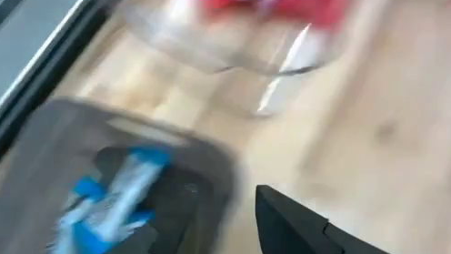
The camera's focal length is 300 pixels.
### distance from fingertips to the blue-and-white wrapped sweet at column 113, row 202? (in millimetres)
142 mm

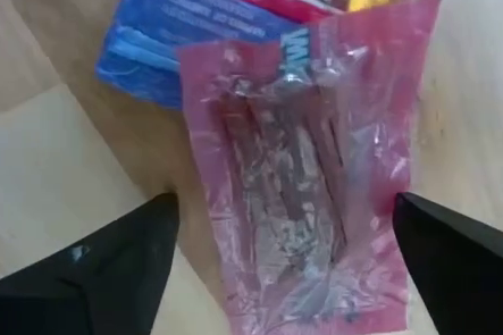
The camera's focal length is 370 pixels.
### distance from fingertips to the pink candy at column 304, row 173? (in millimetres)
17 mm

